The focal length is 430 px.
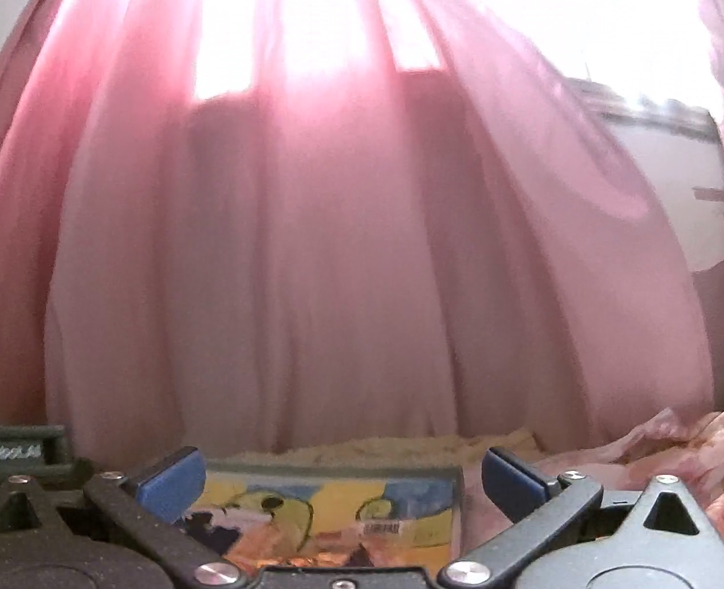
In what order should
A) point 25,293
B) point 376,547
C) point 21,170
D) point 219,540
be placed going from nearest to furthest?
point 376,547 → point 219,540 → point 21,170 → point 25,293

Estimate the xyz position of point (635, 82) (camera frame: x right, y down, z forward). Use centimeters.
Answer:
(47.6, -38.6, 57.0)

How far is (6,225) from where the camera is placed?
413 millimetres

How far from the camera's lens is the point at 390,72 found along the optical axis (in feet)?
1.604

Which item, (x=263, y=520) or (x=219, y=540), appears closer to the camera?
(x=219, y=540)

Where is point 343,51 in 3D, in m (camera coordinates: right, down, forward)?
(-0.020, -0.314, 0.489)

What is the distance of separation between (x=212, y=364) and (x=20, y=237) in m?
0.334

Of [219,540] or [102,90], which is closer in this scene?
[219,540]

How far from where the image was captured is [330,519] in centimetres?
35.0

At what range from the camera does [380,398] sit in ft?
1.753

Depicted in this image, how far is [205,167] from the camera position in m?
0.564

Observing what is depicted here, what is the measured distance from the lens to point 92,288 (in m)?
0.465

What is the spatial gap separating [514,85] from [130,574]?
466mm

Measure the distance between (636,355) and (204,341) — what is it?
52.2 cm

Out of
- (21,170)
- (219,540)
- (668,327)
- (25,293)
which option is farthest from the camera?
(25,293)

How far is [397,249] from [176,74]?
42.6 cm

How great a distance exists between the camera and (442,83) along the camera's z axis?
0.550 m

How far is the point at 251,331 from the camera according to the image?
0.552m

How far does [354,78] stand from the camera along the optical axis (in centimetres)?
48.7

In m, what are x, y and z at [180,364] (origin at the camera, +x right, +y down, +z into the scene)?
(-0.252, 0.093, 0.553)

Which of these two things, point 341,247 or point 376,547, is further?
point 341,247

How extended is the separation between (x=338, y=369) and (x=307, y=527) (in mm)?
223

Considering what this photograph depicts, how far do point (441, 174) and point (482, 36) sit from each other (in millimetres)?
190
